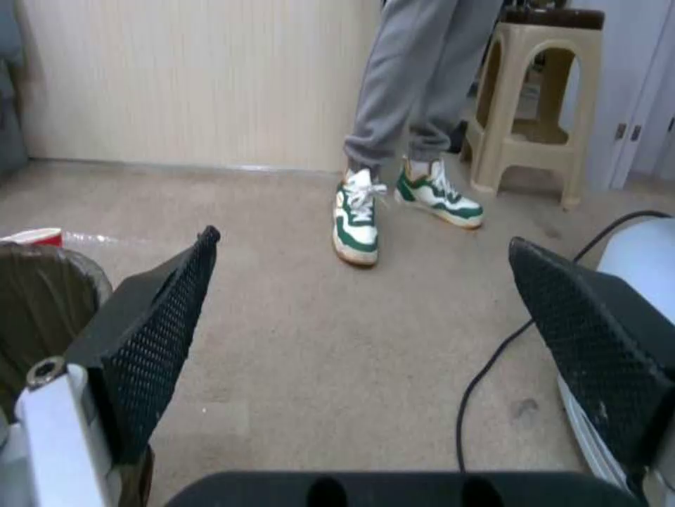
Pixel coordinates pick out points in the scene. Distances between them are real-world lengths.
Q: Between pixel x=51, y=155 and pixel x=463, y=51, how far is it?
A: approx. 1381 millimeters
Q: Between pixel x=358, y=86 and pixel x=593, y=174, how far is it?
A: approx. 982 millimeters
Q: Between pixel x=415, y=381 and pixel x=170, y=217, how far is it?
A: approx. 746 millimeters
